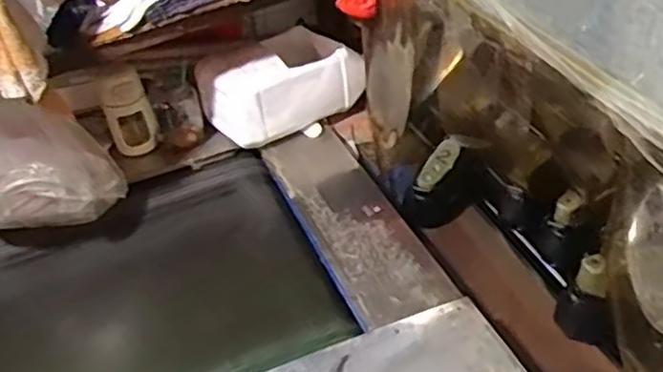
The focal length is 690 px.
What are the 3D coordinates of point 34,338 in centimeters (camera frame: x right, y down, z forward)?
(-41.9, 21.5, 96.9)

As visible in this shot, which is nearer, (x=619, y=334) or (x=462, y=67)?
(x=619, y=334)

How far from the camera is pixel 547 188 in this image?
1035 mm

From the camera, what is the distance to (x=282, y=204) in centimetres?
106.9

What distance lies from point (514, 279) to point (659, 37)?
1.707ft

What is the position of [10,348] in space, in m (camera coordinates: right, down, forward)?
(-0.452, 0.230, 0.967)

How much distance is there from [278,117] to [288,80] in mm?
63

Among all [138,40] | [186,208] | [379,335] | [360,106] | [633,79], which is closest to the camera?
[633,79]

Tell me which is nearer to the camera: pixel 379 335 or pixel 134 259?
pixel 379 335

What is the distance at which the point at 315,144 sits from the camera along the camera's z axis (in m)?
1.20

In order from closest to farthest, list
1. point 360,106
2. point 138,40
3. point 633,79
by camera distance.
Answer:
1. point 633,79
2. point 138,40
3. point 360,106

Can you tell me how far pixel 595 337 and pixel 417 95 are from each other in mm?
446

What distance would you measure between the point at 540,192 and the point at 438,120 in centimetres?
19.1

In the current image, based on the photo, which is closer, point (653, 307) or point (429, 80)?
point (653, 307)

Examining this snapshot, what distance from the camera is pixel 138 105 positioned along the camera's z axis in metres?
1.13

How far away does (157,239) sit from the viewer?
1.03 meters

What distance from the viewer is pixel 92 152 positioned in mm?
972

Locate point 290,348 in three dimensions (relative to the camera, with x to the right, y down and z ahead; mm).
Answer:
(-50, 200, 842)

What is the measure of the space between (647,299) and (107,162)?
0.75 metres

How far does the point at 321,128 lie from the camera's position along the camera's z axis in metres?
1.20

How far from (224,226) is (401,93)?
37.1 centimetres

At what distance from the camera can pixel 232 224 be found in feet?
3.35

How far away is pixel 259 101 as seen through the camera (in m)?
1.10
